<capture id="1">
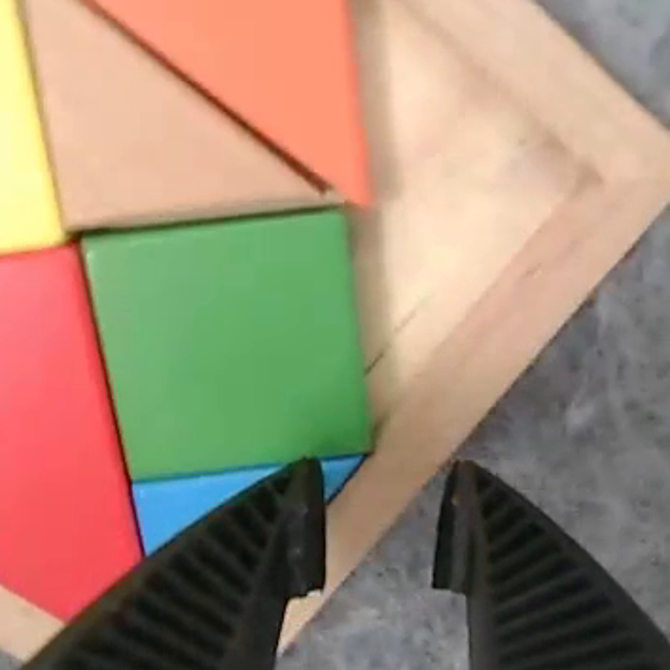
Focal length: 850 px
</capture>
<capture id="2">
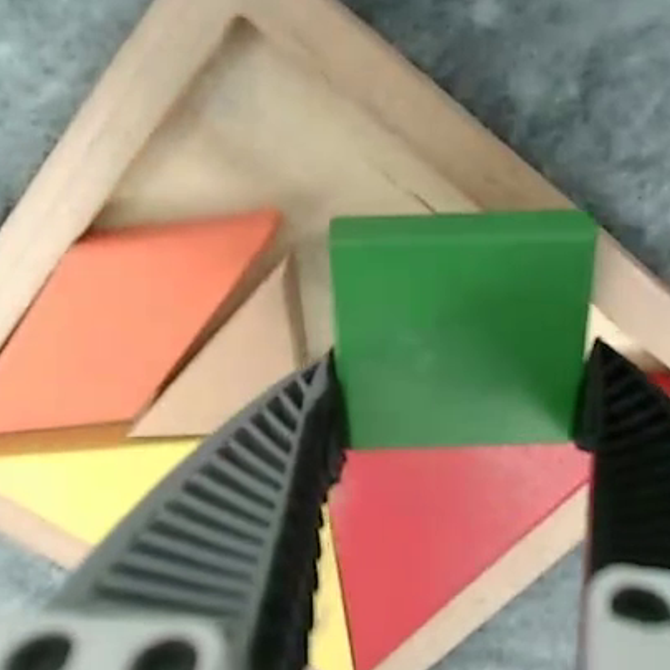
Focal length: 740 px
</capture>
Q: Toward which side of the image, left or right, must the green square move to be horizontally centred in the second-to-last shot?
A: right
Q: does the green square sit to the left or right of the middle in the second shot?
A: right
